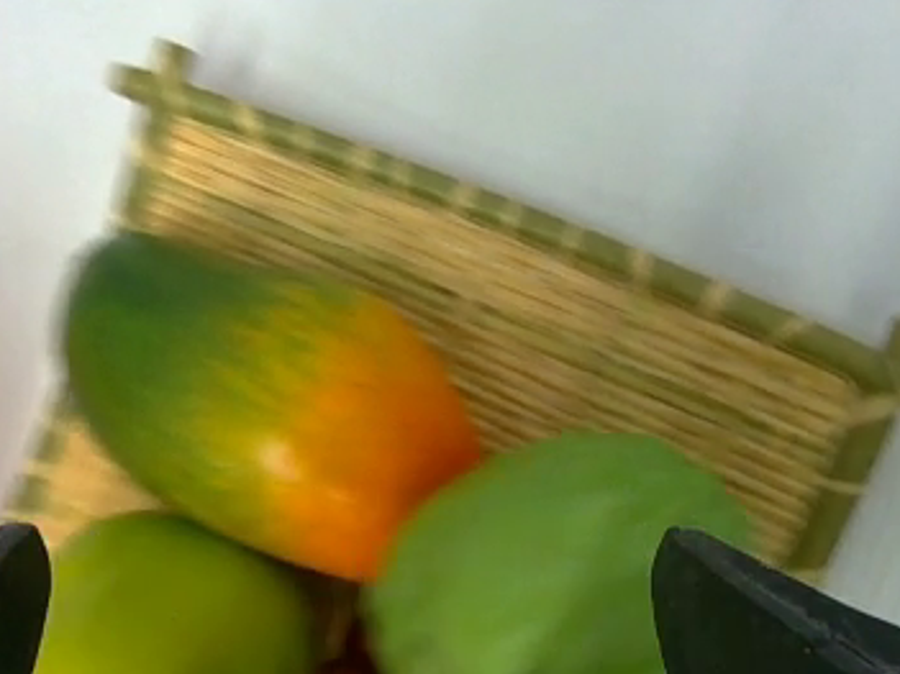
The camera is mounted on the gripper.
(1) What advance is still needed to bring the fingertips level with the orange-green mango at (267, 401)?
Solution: 0.06 m
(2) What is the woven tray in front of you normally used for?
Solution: It is normally used for holding or serving food and other small items.
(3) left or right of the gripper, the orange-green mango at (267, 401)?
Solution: left
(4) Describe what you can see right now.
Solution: A mango that fades from green to orange lies with two green, fruit-like objects on a rectangular woven tray on a pale surface, with two dark gripper fingers at the lower edges of the view.
